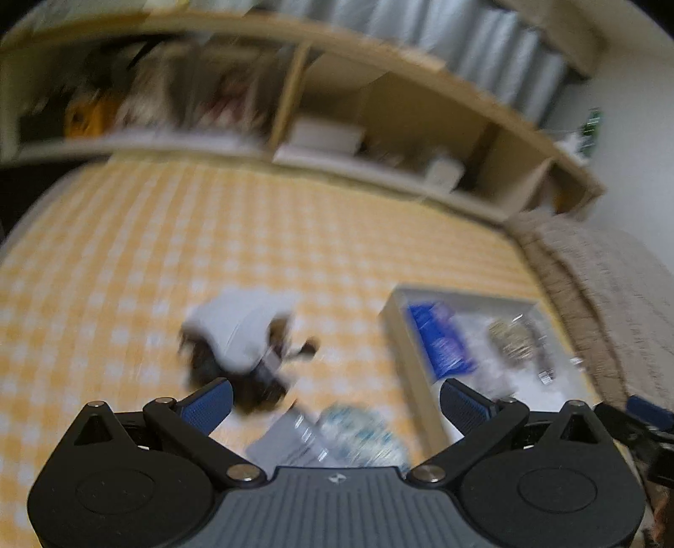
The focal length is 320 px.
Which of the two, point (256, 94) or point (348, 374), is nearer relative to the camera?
point (348, 374)

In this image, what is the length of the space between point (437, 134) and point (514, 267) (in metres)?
0.473

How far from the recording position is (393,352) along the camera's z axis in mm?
385

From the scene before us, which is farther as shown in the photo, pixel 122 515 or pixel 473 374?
pixel 473 374

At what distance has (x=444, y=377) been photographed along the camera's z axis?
0.311 metres

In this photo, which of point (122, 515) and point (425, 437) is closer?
point (122, 515)

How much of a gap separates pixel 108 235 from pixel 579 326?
2.938ft

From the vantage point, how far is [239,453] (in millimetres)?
245

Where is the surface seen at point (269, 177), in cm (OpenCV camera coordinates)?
(-12.8, -24.9, 55.7)

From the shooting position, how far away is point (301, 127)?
0.607 m

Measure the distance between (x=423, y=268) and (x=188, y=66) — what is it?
2.157 feet

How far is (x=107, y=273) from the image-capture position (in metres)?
0.300

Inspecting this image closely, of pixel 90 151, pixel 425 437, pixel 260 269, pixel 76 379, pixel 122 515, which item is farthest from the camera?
pixel 90 151

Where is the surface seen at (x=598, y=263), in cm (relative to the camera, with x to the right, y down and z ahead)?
(59.6, -9.9, 52.3)

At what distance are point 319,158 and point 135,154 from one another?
40.4cm

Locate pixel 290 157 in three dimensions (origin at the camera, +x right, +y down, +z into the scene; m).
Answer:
(-0.096, -0.316, 0.605)

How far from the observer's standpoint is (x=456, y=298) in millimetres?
442

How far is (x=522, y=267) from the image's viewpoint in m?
0.688

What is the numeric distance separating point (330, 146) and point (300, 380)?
56.8cm

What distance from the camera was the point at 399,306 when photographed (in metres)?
0.376

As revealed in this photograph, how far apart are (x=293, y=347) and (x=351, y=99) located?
0.642 metres

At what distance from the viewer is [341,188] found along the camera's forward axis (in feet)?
2.008

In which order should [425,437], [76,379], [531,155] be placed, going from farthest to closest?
[531,155], [425,437], [76,379]
